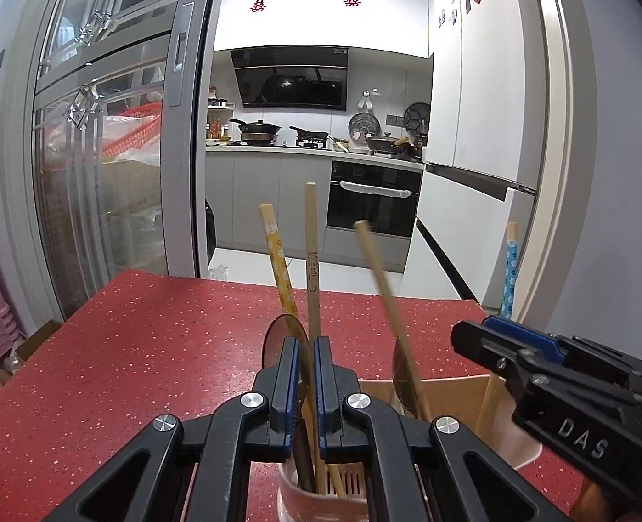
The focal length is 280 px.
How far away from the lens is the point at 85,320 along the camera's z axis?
1.110 feet

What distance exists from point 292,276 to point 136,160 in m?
1.306

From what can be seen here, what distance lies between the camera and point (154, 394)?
0.834 feet

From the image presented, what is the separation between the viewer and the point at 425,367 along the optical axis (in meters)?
0.346

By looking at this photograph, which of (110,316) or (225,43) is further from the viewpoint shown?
(225,43)

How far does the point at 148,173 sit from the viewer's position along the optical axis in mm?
588

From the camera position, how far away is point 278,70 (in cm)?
190.8

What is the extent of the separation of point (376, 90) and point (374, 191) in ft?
3.058

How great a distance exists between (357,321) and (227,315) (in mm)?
204

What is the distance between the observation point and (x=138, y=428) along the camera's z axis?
0.206 meters

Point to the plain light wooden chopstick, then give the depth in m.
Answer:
(312, 252), 0.145 m

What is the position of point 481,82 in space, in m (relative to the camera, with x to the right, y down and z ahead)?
(0.443, -0.490, 0.569)

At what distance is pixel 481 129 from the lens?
61.3 cm

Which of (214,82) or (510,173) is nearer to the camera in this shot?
(510,173)

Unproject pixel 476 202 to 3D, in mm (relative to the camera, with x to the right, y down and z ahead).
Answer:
(403, -153, 645)

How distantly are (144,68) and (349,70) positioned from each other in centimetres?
195.7

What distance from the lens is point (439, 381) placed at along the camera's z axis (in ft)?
0.519
